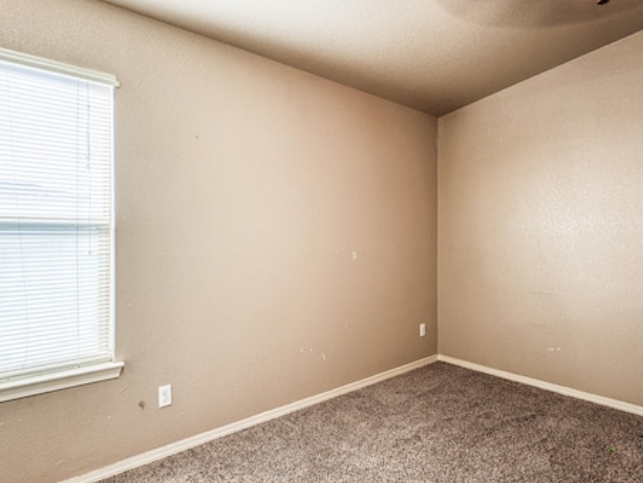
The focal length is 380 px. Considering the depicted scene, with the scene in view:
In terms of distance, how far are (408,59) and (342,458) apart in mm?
2603

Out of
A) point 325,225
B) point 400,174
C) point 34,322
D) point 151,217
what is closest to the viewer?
point 34,322

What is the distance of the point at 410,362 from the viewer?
3.66 m

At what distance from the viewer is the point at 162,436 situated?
2.10 m

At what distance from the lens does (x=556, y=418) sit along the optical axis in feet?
8.76

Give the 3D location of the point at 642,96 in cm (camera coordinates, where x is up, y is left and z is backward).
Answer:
(100, -221, -276)

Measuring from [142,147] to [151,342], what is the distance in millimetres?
1077

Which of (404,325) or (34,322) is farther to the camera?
(404,325)

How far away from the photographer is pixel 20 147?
1.68 meters

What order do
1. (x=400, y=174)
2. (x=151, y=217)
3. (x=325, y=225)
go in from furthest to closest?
(x=400, y=174), (x=325, y=225), (x=151, y=217)

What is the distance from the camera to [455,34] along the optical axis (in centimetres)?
246

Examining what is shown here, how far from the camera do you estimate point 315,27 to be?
7.39ft

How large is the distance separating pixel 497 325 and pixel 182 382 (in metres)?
2.74

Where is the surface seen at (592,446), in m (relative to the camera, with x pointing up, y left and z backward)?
(-1.20, -1.58, -2.32)

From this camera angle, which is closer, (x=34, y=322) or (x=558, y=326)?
(x=34, y=322)

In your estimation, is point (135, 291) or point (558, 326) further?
point (558, 326)

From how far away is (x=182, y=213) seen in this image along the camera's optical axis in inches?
85.5

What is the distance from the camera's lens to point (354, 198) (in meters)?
3.14

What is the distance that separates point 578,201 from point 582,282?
0.62 m

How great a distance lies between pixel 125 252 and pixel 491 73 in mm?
2968

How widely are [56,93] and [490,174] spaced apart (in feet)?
10.9

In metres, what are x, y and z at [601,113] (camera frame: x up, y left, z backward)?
(0.95, -2.06, -2.93)

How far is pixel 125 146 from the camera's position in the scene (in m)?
1.96
